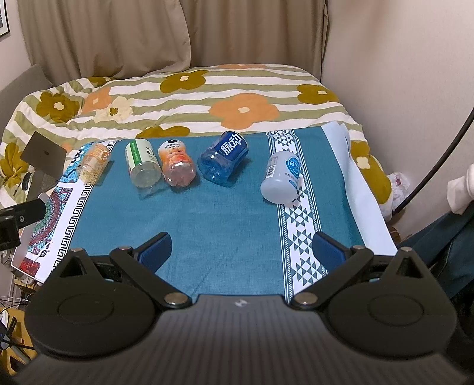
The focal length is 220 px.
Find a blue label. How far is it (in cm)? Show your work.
Location: (231, 146)
Endpoints: (220, 137), (244, 154)
Span in the image = sqrt((244 - 220)**2 + (154 - 137)**2) = 29 px
Physical span ~ 5.6 cm
Depth = focal length * physical span / span in the image = 220 * 5.6 / 29 = 42.5 cm
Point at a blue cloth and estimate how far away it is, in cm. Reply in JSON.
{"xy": [231, 243], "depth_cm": 33.0}
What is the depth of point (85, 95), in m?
1.142
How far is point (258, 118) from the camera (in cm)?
86.5
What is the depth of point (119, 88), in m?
1.113
